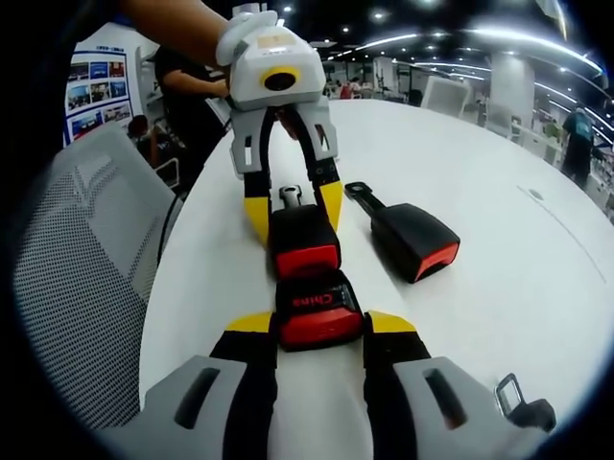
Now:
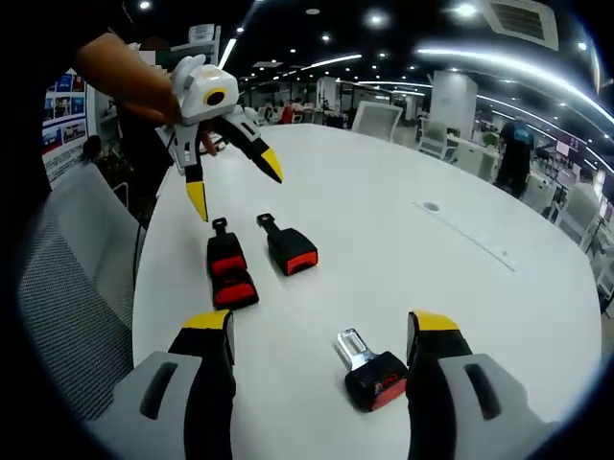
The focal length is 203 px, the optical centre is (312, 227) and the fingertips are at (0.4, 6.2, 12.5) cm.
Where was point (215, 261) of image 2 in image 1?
[284, 250]
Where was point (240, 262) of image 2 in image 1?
[332, 257]
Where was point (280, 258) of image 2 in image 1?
[406, 255]
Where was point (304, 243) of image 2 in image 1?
[442, 231]
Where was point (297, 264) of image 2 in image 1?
[431, 265]
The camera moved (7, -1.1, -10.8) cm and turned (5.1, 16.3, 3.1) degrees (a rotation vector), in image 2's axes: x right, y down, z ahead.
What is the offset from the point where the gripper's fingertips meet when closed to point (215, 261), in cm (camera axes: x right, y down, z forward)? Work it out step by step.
Match in image 1: (284, 250)
Lens distortion: too large to triangulate
Estimated depth ≈ 23.2 cm
Right of the camera ≈ -12.1 cm
Down from the camera ≈ 4.3 cm
Offset = (right, down, depth) - fingertips = (-12.1, 4.3, 23.2) - (0.4, 6.2, 12.5) = (-12.5, -1.9, 10.7) cm
Between the fingers? no
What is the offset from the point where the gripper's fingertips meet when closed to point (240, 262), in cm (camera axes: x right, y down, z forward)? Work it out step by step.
Match in image 1: (332, 257)
Lens distortion: too large to triangulate
Estimated depth ≈ 24.2 cm
Right of the camera ≈ -9.0 cm
Down from the camera ≈ 4.4 cm
Offset = (right, down, depth) - fingertips = (-9.0, 4.4, 24.2) - (0.4, 6.2, 12.5) = (-9.4, -1.8, 11.7) cm
Between the fingers? no
